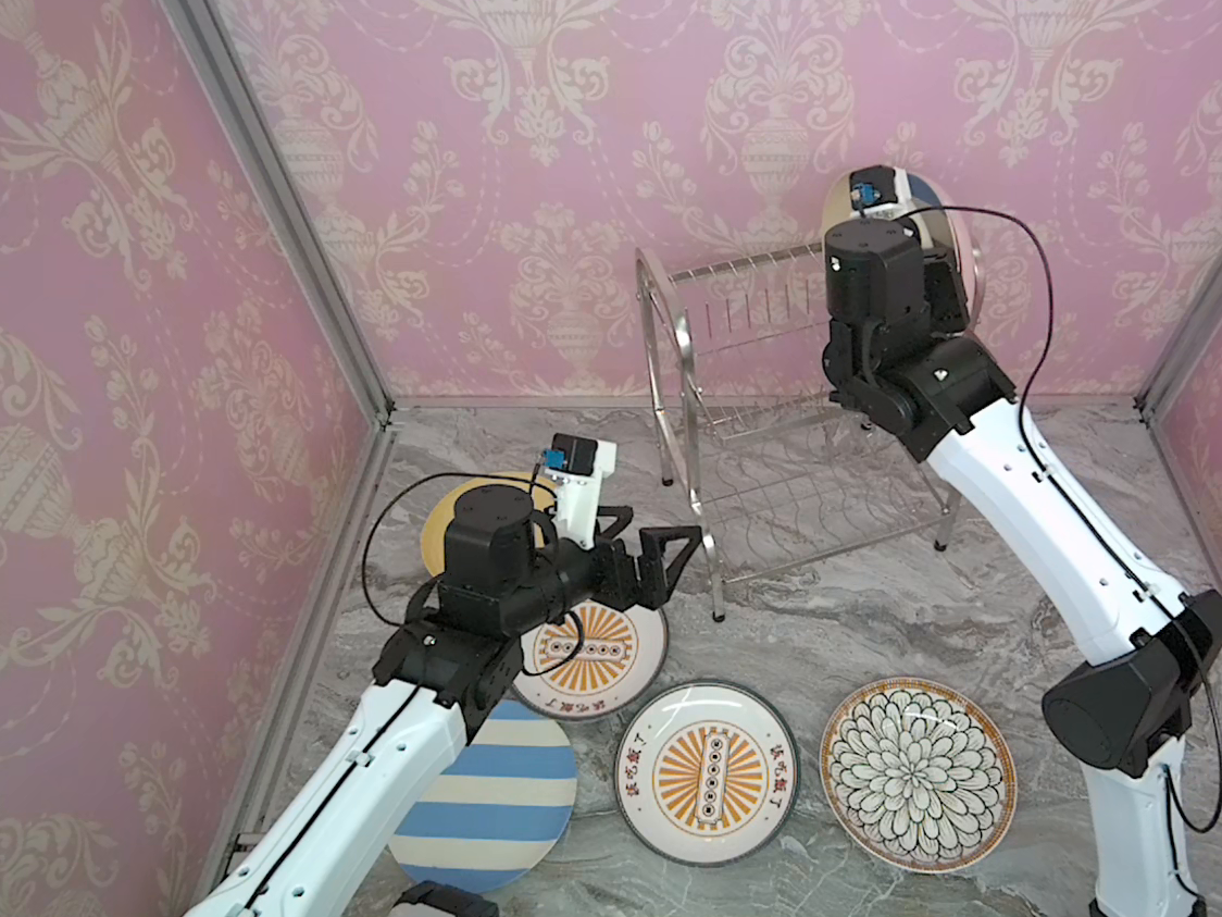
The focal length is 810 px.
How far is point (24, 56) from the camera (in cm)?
65.5
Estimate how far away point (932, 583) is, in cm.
103.5
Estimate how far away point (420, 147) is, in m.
0.962
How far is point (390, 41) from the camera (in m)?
0.870
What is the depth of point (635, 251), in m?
1.053
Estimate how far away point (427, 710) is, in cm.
52.4
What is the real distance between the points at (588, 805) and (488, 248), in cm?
70.4
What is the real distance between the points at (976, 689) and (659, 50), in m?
0.799
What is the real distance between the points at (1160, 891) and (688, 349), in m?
0.588
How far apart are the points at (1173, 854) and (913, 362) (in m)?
0.421
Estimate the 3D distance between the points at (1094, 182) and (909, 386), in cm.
62.1
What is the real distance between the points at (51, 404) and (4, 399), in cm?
4.1
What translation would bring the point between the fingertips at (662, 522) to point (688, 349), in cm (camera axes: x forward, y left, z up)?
-0.5, -2.5, 16.3
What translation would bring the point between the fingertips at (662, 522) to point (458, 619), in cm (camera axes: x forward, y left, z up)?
-16.2, 14.0, -6.3
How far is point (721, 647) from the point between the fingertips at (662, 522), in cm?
27.5
